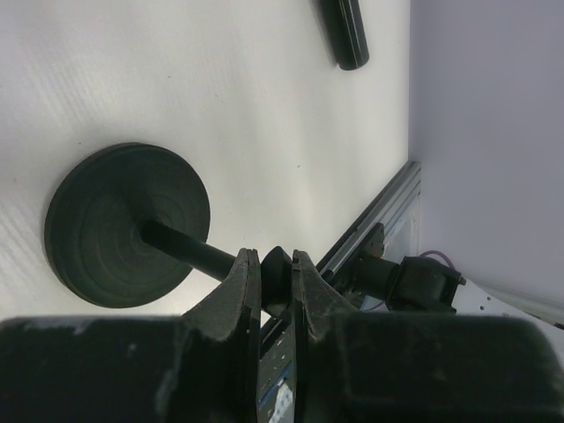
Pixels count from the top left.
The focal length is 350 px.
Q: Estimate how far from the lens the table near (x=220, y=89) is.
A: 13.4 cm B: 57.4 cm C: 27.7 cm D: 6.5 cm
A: C
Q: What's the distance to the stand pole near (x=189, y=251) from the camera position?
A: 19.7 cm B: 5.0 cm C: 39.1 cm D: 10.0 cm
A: A
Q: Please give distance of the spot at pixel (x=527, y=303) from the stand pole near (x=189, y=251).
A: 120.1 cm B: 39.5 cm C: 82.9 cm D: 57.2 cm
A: C
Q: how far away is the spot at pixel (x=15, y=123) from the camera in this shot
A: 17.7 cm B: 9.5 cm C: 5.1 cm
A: A
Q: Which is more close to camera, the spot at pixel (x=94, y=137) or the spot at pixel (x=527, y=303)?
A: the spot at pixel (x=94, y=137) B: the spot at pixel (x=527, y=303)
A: A
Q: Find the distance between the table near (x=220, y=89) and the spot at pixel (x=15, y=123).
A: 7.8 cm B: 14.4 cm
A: B
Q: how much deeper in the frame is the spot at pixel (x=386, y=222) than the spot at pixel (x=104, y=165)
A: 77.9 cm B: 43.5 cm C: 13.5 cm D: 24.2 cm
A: B
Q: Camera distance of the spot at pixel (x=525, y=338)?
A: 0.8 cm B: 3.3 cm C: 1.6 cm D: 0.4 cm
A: B
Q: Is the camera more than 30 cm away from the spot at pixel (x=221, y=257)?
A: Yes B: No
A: B
